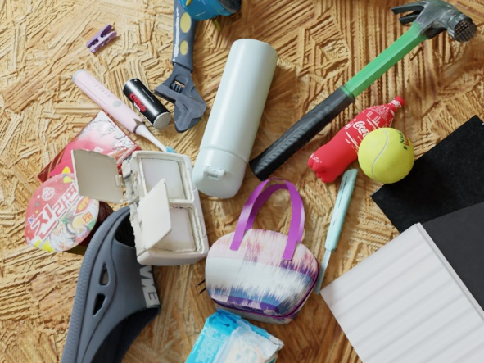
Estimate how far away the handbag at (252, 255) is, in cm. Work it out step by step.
Edges: (268, 179), (268, 323)
Real size ≈ 17.4 cm
Size in pixels = 323 - 179 = 144 px
Focal length ≈ 750 px
Distance from the camera = focal length × real size / size in pixels = 750 × 17.4 / 144 = 90.6 cm
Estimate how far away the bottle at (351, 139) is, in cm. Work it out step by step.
Edges: (317, 177), (399, 96)
Real size ≈ 14.3 cm
Size in pixels = √((399 - 317)² + (177 - 96)²) = 115 px
Distance from the camera = focal length × real size / size in pixels = 750 × 14.3 / 115 = 93.3 cm
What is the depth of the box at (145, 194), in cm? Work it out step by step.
Edges: (78, 191), (199, 192)
Real size ≈ 14.4 cm
Size in pixels = √((199 - 78)² + (192 - 191)²) = 121 px
Distance from the camera = focal length × real size / size in pixels = 750 × 14.4 / 121 = 89.3 cm
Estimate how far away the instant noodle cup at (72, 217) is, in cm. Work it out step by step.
Edges: (76, 187), (25, 241)
Real size ≈ 9.6 cm
Size in pixels = √((76 - 25)² + (241 - 187)²) = 74 px
Distance from the camera = focal length × real size / size in pixels = 750 × 9.6 / 74 = 97.3 cm
